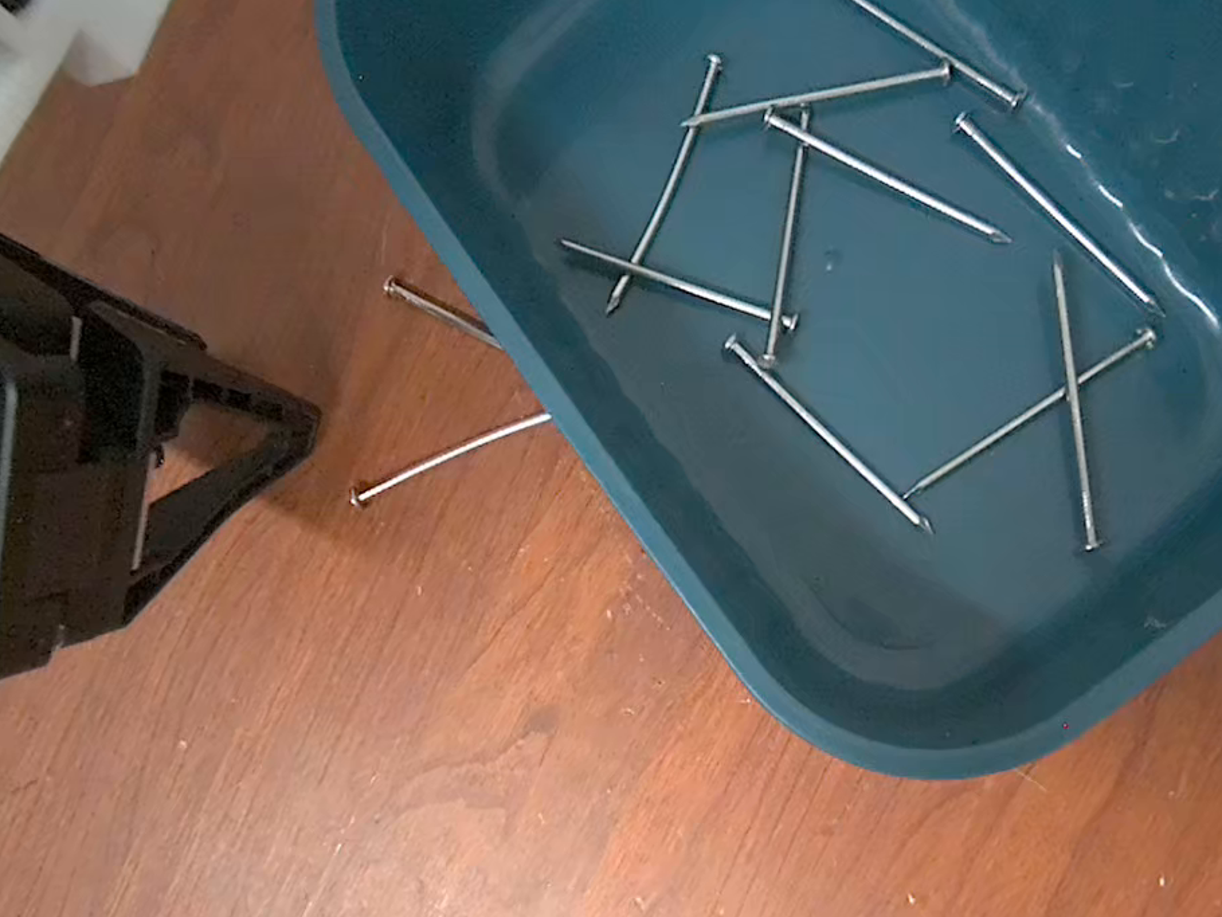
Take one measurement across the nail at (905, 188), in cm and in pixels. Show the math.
Actual span ~ 7.5 cm
Edges: (765, 117), (1009, 241)
Apparent span = sqrt((1009 - 765)**2 + (241 - 117)**2) = 274 px
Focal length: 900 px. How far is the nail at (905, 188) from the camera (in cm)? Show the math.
Distance = focal length * actual span / apparent span = 900 * 7.5 / 274 = 24.6 cm
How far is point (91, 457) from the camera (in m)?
0.19
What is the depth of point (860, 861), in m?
0.24
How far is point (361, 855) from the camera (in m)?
0.26
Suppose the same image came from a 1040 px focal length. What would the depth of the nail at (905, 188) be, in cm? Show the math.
Distance = focal length * actual span / apparent span = 1040 * 7.5 / 274 = 28.5 cm
